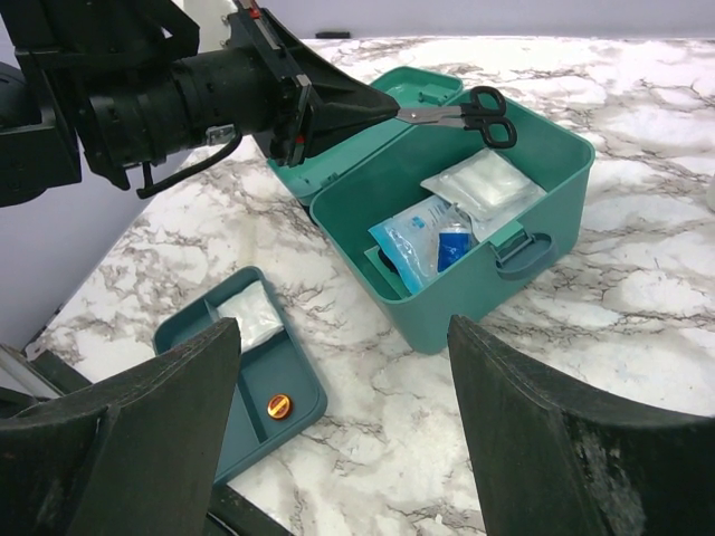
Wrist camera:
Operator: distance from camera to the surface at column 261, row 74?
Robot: 28.4 centimeters
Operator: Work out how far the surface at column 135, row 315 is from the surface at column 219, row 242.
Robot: 15.0 centimeters
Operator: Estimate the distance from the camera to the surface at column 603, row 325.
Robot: 39.7 centimeters
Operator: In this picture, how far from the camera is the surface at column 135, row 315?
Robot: 59.9 centimeters
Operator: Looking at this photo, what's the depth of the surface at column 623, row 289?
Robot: 40.8 centimeters
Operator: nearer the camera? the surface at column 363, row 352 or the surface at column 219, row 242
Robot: The surface at column 363, row 352
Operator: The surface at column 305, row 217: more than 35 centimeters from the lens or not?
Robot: Yes
